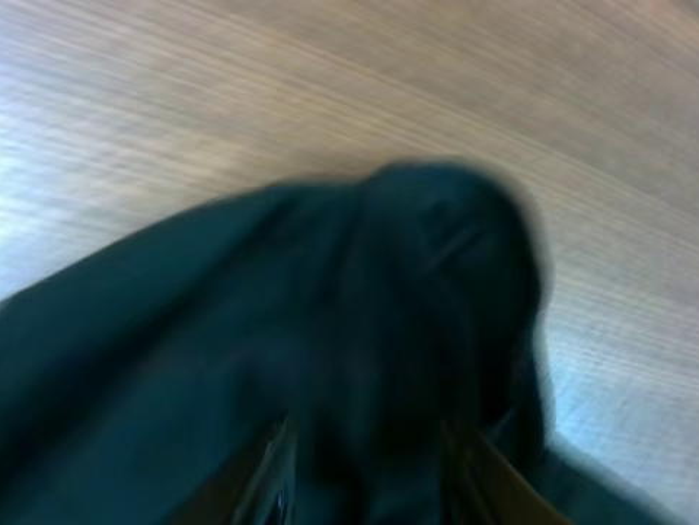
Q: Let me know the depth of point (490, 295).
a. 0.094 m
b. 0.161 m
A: b. 0.161 m
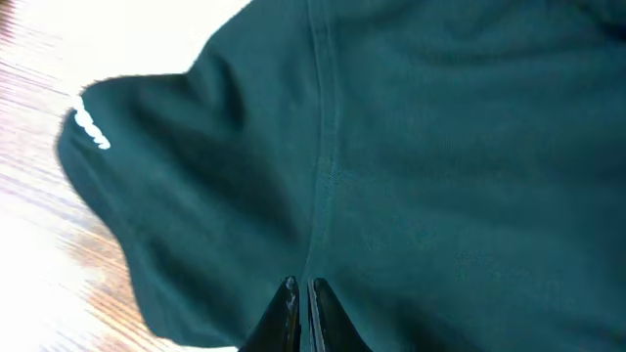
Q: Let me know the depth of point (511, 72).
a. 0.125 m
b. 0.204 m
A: a. 0.125 m
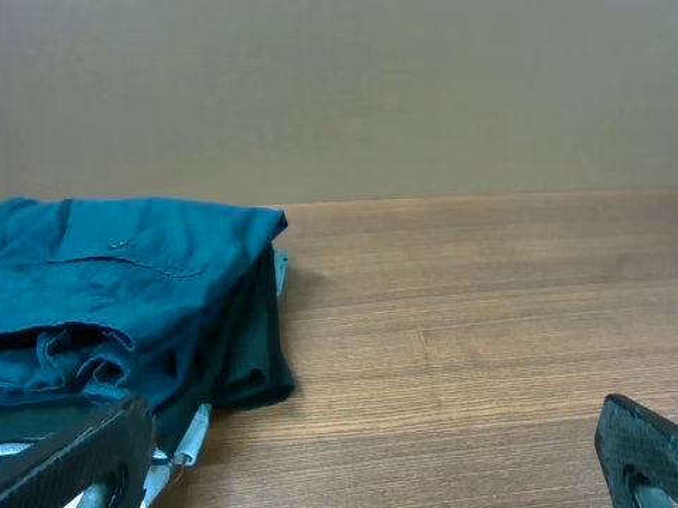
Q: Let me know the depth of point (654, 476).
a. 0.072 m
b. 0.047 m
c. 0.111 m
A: a. 0.072 m
